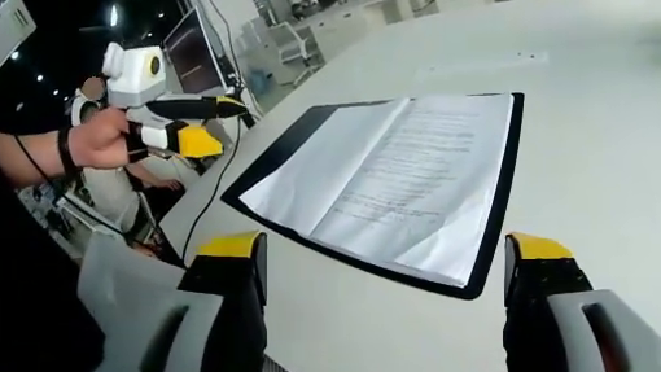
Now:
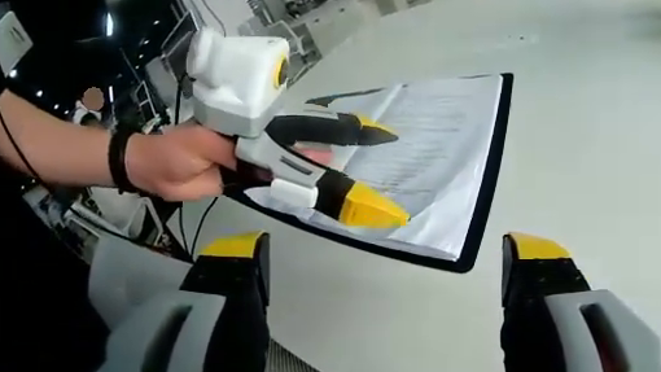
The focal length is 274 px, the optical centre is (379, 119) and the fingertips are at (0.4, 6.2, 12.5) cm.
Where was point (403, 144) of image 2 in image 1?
[410, 162]
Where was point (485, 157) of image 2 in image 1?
[495, 180]
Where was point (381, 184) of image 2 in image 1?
[387, 203]
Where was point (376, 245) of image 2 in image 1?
[381, 267]
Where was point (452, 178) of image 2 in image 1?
[461, 201]
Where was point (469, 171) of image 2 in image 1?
[479, 195]
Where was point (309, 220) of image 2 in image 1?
[309, 236]
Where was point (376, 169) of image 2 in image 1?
[382, 186]
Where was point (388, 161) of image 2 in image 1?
[394, 179]
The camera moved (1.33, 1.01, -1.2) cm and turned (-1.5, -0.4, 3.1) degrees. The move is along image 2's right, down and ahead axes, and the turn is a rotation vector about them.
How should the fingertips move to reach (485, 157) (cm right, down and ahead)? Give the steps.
In image 1: (495, 180)
Lens distortion: too large to triangulate
Depth by eye ≈ 27.9 cm
Right of the camera ≈ 11.4 cm
Down from the camera ≈ 4.1 cm
From the fingertips = (right, down, depth) - fingertips = (11.4, 4.1, 27.9) - (0.4, 6.2, 12.5) = (11.0, -2.1, 15.4) cm
Between the fingers? no
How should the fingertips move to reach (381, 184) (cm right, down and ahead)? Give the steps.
In image 1: (387, 203)
Lens distortion: small
Without the rotation = (387, 203) rotated by (1.5, 0.4, -3.1) degrees = (393, 195)
Shift in x = 393 - 381 = 12 px
Pixels from centre = 393 - 379 = 14 px
Depth = (focal length * move right - pixels from centre * move ahead) / shift = (274 * 1.33 - 14 * (-1.2)) / 12 = (364.42 - (-16.8)) / 12 = 381.22 / 12 = 31.8 cm
Right of the camera ≈ 0.2 cm
Down from the camera ≈ 7.7 cm
From the fingertips = (right, down, depth) - fingertips = (0.2, 7.7, 31.8) - (0.4, 6.2, 12.5) = (-0.2, 1.5, 19.3) cm
Between the fingers? no
